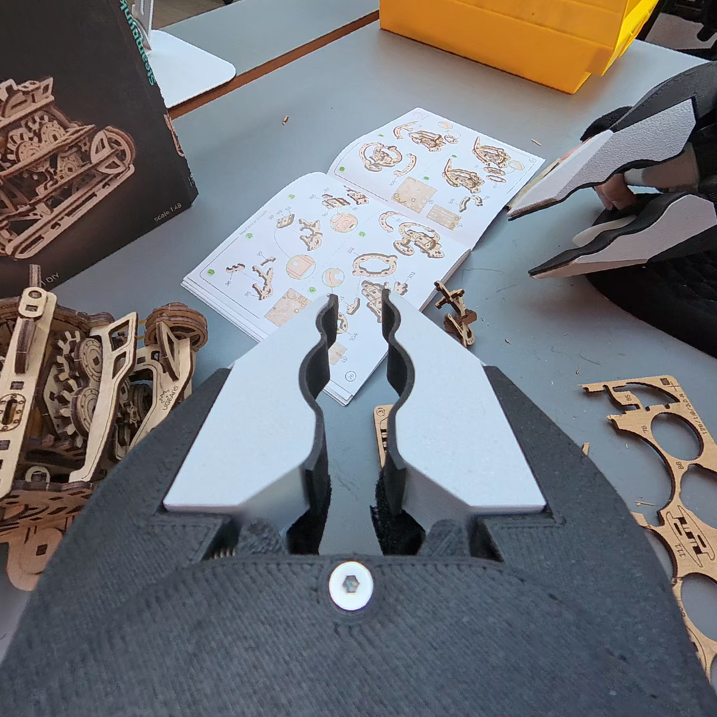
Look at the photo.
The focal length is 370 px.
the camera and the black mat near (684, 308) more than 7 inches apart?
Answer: Yep
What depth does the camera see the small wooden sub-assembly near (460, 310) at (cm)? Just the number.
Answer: 23.3
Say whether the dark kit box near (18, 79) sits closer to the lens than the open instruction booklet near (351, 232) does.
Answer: Yep
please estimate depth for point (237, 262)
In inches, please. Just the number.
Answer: 9.8
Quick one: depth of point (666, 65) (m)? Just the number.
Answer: 0.432
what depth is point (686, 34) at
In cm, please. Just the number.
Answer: 212.2
